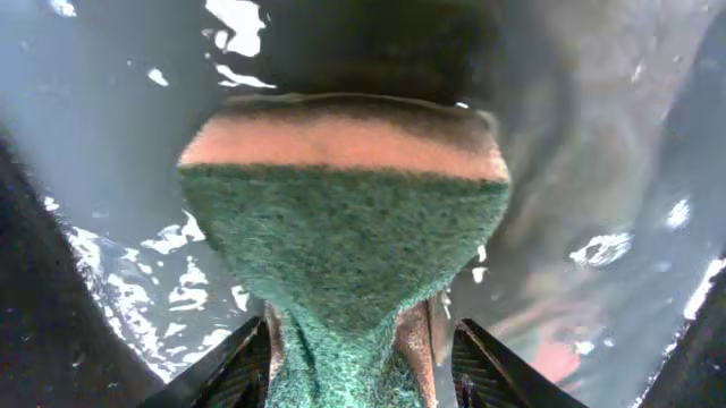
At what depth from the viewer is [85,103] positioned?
74 mm

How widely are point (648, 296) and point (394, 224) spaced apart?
9.0 cm

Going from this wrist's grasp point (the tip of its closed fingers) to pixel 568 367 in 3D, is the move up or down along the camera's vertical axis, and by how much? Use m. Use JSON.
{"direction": "down", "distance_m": 0.022}

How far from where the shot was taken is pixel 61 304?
91mm

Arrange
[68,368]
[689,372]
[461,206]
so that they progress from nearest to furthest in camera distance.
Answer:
[461,206] < [68,368] < [689,372]

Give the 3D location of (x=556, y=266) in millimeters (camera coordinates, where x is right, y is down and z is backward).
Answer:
(54, 18, -100)

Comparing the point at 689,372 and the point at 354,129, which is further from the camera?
the point at 689,372

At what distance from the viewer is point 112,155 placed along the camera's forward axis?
0.080m

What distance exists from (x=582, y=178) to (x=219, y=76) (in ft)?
0.270

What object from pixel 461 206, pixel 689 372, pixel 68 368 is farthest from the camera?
pixel 689 372

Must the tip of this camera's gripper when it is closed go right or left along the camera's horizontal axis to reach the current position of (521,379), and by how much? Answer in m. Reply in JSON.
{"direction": "right", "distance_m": 0.028}

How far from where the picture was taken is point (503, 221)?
3.60 inches

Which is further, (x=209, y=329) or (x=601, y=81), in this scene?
(x=209, y=329)

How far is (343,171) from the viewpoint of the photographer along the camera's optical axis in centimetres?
6.5

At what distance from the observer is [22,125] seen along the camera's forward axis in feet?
0.249

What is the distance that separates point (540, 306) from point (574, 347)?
0.086 feet

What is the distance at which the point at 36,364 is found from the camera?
0.086 metres

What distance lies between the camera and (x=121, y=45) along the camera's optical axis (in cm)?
6.8

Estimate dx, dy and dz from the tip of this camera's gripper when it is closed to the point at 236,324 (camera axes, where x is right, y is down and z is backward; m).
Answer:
(-0.037, 0.002, -0.017)

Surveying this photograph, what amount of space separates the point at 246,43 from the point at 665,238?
0.364 ft

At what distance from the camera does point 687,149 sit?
0.081 metres

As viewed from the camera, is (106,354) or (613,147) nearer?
(613,147)

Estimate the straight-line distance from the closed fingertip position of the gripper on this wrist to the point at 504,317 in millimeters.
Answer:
47

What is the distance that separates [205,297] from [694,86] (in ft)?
0.415

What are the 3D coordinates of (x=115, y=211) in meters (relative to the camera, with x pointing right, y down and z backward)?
(-0.059, 0.002, -0.088)

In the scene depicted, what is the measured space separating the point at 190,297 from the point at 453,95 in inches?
3.50

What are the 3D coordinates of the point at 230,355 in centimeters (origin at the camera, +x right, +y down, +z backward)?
(-2.5, 3.0, -7.1)
